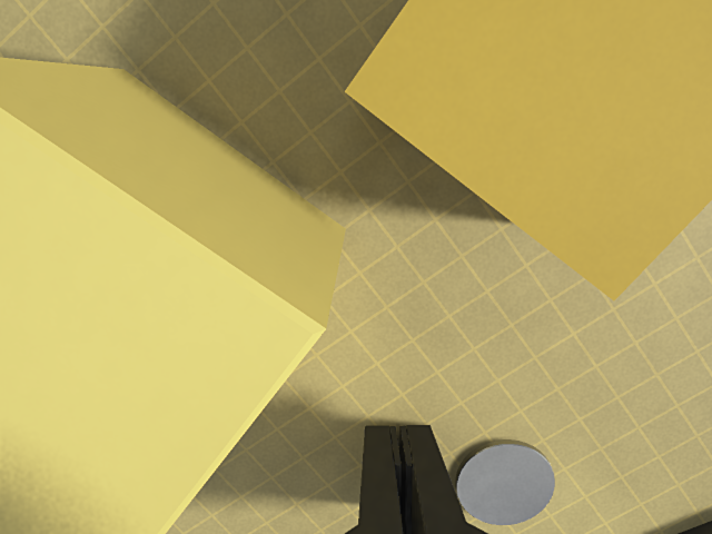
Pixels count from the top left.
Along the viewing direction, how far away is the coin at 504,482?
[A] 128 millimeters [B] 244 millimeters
[A]
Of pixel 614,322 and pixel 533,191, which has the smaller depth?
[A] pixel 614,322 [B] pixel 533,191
[B]
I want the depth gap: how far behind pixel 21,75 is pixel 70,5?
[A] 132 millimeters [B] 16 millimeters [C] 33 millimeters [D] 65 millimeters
[C]
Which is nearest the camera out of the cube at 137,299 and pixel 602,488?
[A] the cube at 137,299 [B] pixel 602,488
[A]
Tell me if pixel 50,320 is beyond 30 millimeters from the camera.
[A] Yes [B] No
[A]
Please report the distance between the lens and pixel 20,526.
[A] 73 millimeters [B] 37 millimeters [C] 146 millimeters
[A]
